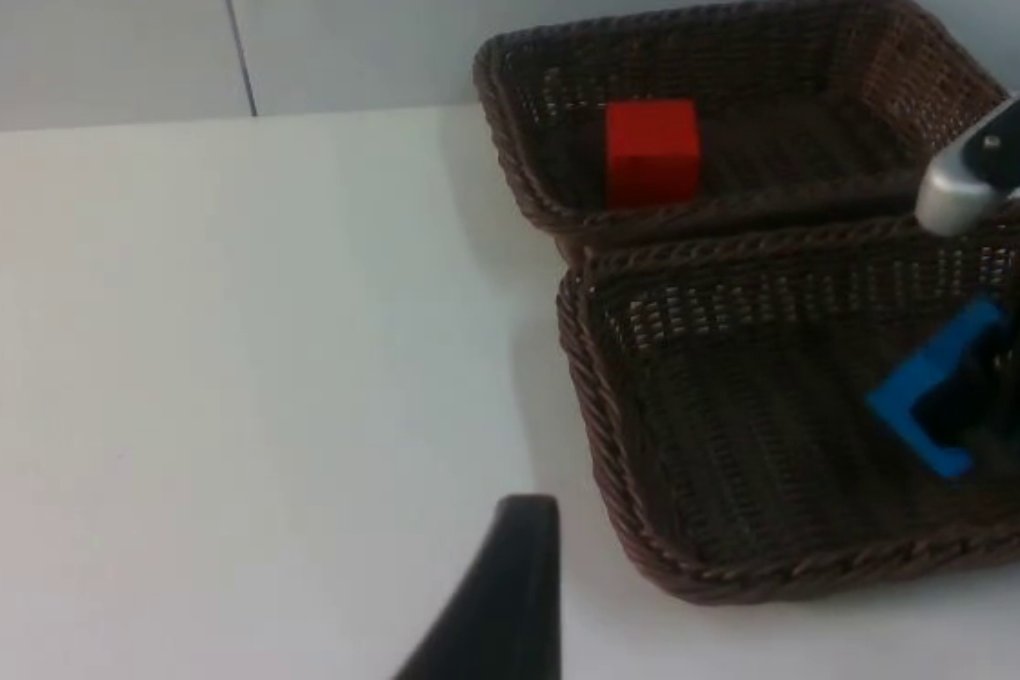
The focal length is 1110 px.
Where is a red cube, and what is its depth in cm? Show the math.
Location: (651, 135)
Edge pixels: (608, 154), (699, 154)
Size in pixels = 699 - 608 = 91 px
Actual size ≈ 4.9 cm
Distance from the camera = focal length × actual size / size in pixels = 1110 × 4.9 / 91 = 59.8 cm
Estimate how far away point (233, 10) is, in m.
0.687
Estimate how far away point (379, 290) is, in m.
0.622
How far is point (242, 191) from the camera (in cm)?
68.6
